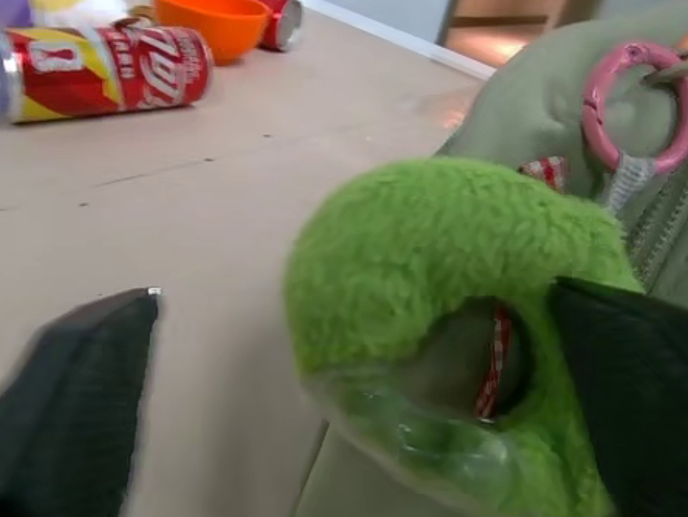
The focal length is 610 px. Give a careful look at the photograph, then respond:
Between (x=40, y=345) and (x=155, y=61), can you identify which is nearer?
(x=40, y=345)

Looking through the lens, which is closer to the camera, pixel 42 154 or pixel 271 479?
pixel 271 479

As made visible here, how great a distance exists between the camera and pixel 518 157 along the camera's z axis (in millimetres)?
131

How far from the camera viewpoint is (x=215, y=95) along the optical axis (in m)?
0.48

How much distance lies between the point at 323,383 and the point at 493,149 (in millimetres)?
63

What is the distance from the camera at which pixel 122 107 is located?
393 mm

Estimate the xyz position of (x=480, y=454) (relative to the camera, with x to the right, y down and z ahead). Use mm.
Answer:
(24, 34, 107)

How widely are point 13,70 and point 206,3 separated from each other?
0.28 meters

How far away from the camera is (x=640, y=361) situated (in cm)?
7.9

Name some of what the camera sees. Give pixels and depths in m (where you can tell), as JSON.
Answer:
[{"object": "keychain", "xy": [455, 350], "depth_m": 0.112}, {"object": "pink ring", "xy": [640, 99]}]

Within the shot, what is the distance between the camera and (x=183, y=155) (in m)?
0.38

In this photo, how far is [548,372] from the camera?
0.11 metres

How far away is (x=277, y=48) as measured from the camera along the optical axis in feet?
2.05

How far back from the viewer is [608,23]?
0.481 feet

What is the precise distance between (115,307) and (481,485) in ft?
0.22

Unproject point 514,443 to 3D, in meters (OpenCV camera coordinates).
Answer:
(0.029, 0.032, 0.108)

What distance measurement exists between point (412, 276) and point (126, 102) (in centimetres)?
34.3
